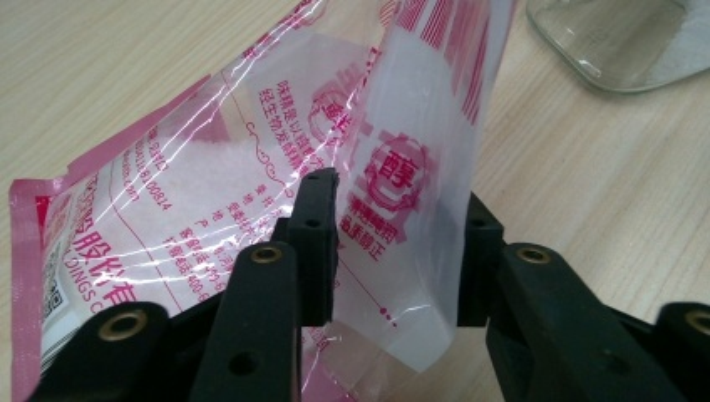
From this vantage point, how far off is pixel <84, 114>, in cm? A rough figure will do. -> I'd estimate 20 cm.
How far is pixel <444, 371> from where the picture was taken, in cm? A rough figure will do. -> It's roughly 11 cm from the lens.
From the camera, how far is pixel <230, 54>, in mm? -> Roughly 203 mm from the viewpoint.
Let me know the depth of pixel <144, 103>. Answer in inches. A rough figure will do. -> It's roughly 8 in from the lens.
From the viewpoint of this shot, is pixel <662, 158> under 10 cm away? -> No
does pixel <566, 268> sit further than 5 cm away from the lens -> Yes
